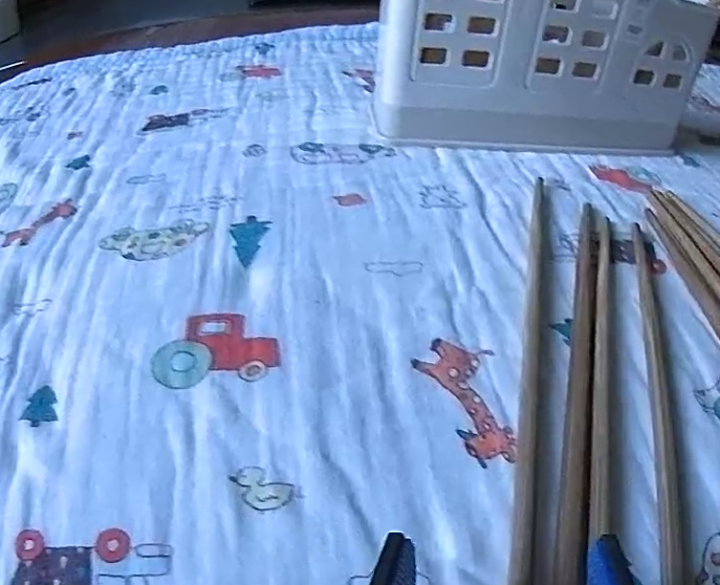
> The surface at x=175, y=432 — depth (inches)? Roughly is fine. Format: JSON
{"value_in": 7}
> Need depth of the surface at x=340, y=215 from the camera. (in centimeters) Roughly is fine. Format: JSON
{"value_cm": 27}
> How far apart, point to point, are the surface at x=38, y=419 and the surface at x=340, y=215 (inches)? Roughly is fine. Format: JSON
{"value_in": 6}
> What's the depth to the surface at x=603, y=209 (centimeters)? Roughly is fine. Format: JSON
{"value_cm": 27}
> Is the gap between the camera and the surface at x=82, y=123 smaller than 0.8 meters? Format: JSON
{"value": true}
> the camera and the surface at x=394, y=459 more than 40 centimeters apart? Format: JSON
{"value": false}
